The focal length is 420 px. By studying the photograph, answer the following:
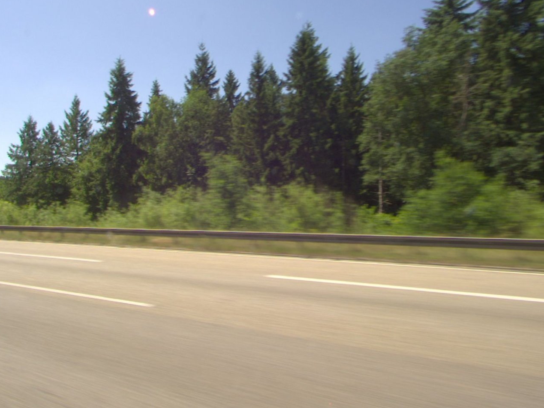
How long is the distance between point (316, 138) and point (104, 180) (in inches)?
1373

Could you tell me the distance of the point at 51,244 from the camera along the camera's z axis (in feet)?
64.3

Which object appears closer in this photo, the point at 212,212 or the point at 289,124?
the point at 212,212

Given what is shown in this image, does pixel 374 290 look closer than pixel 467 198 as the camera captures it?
Yes

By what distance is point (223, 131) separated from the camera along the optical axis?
191 feet

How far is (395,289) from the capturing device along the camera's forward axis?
8.72 m

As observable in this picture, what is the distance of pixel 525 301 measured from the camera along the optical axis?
7.70m

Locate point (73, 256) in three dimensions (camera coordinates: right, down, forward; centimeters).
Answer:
(-696, 177, 1426)

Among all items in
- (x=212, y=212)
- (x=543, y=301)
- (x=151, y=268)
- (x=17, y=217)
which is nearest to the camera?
(x=543, y=301)

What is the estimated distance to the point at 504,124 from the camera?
36.2m

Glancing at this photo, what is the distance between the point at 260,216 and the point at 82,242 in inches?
397

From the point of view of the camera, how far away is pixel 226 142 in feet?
199

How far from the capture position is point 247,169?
49.4 metres

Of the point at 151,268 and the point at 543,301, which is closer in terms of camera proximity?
the point at 543,301

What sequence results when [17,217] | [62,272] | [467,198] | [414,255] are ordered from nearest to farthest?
[62,272]
[414,255]
[467,198]
[17,217]

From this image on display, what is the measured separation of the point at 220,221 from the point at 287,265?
10.4 m

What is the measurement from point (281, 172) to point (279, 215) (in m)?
26.7

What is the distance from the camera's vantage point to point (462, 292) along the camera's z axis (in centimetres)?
836

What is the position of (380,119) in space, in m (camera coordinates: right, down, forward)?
(10.33, -7.83, 41.64)

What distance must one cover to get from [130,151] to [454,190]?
54.9 m

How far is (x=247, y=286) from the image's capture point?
8.75 meters

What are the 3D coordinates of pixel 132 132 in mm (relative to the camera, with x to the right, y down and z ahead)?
(-21987, -10888, 64816)

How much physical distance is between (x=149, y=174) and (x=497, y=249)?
5668 cm
